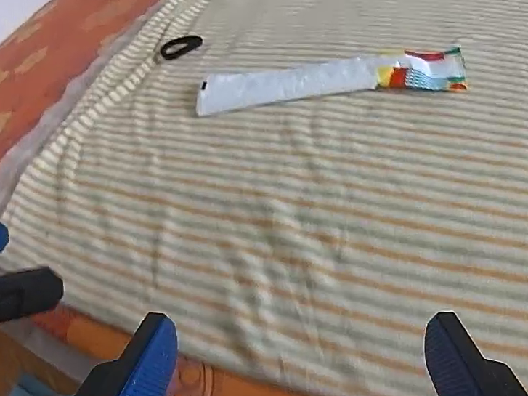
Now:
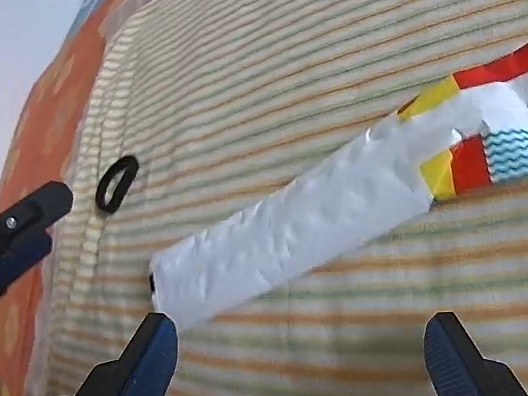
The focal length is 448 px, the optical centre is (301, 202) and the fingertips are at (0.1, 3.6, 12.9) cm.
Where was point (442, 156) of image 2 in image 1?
[389, 69]
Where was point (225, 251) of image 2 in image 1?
[264, 78]
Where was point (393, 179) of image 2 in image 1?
[365, 70]
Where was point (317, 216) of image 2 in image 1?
[324, 74]
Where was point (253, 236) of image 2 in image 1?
[285, 75]
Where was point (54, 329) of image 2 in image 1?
[85, 106]
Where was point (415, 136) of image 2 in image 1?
[380, 60]
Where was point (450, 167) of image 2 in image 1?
[390, 74]
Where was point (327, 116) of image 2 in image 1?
[338, 51]
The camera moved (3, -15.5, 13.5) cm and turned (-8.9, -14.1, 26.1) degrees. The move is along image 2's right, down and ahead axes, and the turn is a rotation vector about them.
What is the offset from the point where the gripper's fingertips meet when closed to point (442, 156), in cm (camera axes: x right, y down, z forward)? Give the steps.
Same point in image 1: (389, 69)
Lens distortion: too large to triangulate
Estimated depth: about 12.6 cm
Right of the camera = (x - centre x) * depth / focal length = (442 - 301) * 12.6 / 448 = 4.0 cm
Down from the camera = (y - centre y) * depth / focal length = (156 - 202) * 12.6 / 448 = -1.3 cm
Offset = (right, down, depth) - fingertips = (4.0, -1.3, 12.6) - (0.1, 3.6, 12.9) = (3.9, -4.9, -0.3) cm
Between the fingers? no
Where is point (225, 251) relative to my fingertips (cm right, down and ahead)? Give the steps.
Same point in image 1: (264, 78)
Lens distortion: small
With the camera's turn undone = (264, 78) rotated by (8.9, 14.1, -26.1) degrees = (302, 8)
Shift in y = 8 - 251 = -243 px
Pixels from centre = 8 - 202 = -194 px
Depth = (focal length * move down - pixels from centre * move ahead) / shift = (448 * (-15.5) - (-194) * 13.5) / (-243) = (-6944 - (-2619)) / (-243) = -4325 / (-243) = 17.8 cm
Right of the camera = (x - centre x) * depth / focal length = (225 - 301) * 17.8 / 448 = -3.0 cm
Down from the camera = (y - centre y) * depth / focal length = (251 - 202) * 17.8 / 448 = 1.9 cm
Offset = (right, down, depth) - fingertips = (-3.0, 1.9, 17.8) - (0.1, 3.6, 12.9) = (-3.1, -1.7, 4.9) cm
Between the fingers? no
